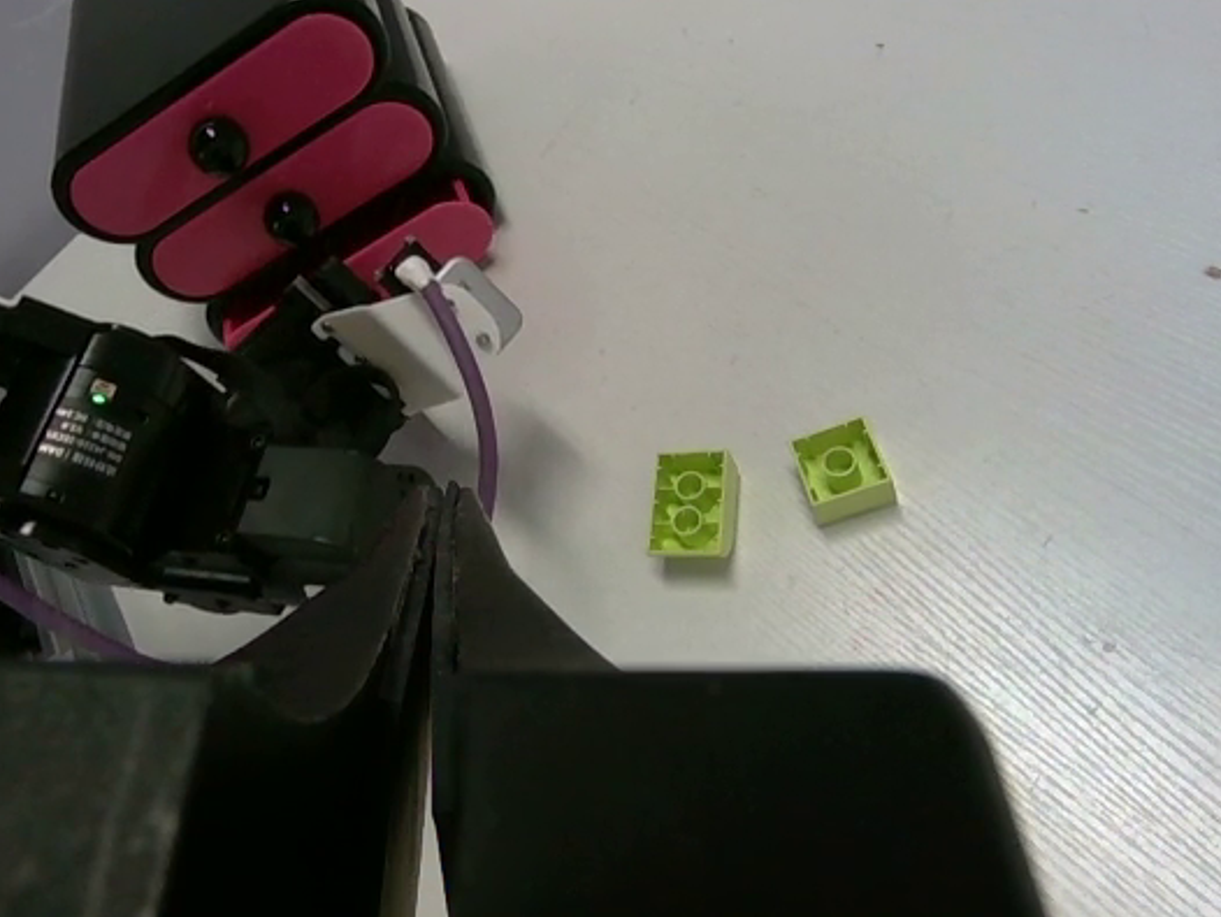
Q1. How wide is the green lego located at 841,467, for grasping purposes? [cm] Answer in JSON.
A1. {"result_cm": 3.2}

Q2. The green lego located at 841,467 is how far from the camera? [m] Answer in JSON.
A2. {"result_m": 0.372}

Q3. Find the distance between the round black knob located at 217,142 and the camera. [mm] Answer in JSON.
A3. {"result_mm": 443}

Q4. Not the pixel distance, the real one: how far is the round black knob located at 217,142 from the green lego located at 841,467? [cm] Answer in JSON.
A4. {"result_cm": 32.5}

